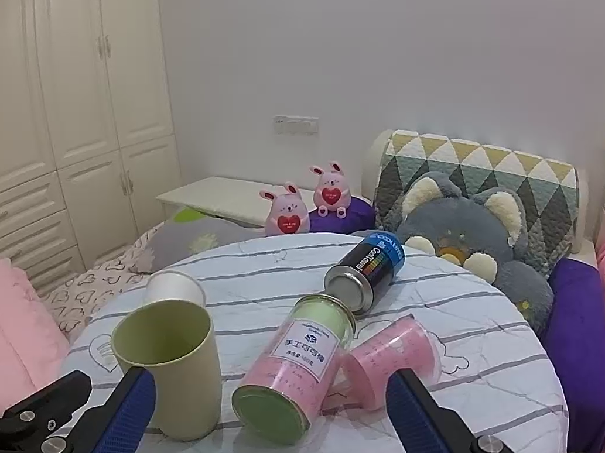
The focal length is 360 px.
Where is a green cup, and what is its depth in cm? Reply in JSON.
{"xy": [170, 367], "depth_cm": 22.9}
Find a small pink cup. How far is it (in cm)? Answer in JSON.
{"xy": [390, 361], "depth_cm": 27.7}
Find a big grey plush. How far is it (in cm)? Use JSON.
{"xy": [469, 242], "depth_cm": 84.4}
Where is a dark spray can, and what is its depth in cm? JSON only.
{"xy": [366, 271], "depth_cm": 40.0}
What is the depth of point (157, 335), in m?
0.298
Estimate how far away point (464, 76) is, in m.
0.939
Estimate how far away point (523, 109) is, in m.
0.854
